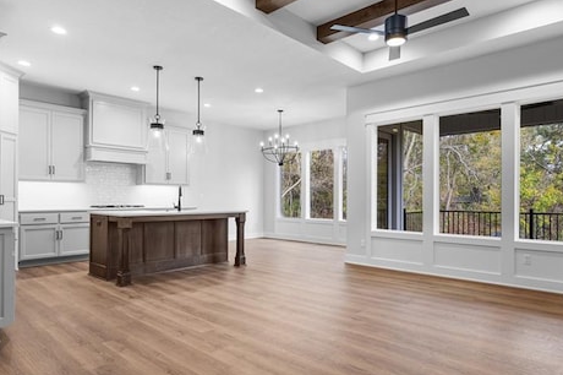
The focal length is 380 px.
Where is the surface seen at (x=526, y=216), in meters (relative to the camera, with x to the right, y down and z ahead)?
(3.28, 0.39, 4.93)

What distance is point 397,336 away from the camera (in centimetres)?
300

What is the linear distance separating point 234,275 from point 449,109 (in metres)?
3.81

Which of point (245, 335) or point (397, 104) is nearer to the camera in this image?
point (245, 335)

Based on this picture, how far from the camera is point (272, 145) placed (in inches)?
385

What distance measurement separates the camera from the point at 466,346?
2.80 m

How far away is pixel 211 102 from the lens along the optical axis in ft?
24.8

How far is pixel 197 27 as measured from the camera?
4175mm

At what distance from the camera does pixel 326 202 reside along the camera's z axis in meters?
9.28

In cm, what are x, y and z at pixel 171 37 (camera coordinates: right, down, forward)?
(-127, -175, 444)

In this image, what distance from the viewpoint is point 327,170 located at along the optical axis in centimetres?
929

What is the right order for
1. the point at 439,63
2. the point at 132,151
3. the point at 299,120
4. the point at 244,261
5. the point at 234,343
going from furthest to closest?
the point at 299,120 → the point at 132,151 → the point at 244,261 → the point at 439,63 → the point at 234,343

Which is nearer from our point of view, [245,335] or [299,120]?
[245,335]

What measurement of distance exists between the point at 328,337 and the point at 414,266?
2.97m

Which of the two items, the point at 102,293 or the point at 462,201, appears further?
the point at 462,201

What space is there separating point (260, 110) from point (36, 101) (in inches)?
160

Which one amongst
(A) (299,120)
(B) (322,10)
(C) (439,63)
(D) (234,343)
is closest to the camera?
(D) (234,343)

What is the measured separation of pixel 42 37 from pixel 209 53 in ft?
6.27

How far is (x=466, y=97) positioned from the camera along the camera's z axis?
5.02m

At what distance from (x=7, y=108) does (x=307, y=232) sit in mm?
6464

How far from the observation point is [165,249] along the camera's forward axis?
5.60 m

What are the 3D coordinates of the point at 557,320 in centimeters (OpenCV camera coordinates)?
(253, 122, 336)

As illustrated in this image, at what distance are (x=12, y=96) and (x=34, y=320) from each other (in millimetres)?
3510
